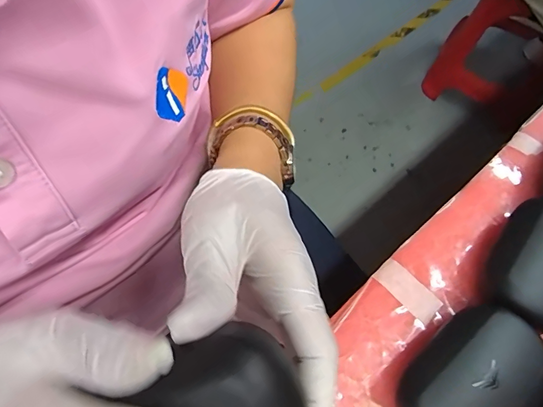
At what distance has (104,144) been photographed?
0.19 metres

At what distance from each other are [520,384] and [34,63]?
26.4 centimetres

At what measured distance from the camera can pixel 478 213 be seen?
270mm

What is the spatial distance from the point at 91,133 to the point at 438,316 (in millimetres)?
218

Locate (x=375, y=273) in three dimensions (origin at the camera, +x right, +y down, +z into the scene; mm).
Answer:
(68, 46, 252)

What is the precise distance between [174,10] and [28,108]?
0.262 feet

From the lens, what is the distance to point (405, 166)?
1132mm

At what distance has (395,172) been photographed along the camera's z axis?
3.726 feet

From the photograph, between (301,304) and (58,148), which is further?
(58,148)

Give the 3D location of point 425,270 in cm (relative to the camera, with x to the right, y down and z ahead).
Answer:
(10.1, 4.4, 25.0)

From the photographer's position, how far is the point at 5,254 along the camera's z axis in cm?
19.0

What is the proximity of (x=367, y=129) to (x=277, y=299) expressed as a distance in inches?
42.83

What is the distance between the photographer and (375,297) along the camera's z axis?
0.799 ft

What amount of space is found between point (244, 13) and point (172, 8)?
0.359ft

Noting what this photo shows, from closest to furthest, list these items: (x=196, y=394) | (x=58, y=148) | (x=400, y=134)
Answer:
(x=196, y=394) < (x=58, y=148) < (x=400, y=134)

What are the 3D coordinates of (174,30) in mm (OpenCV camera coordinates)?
(-46, -84, 195)

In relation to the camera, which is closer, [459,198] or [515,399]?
[515,399]

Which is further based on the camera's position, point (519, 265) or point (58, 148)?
point (519, 265)

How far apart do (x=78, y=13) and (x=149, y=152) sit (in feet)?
0.23

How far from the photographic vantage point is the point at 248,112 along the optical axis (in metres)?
0.25

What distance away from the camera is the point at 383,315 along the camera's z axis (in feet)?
0.78

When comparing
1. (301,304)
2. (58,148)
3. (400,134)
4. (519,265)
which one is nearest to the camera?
(301,304)

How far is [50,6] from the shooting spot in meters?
0.15
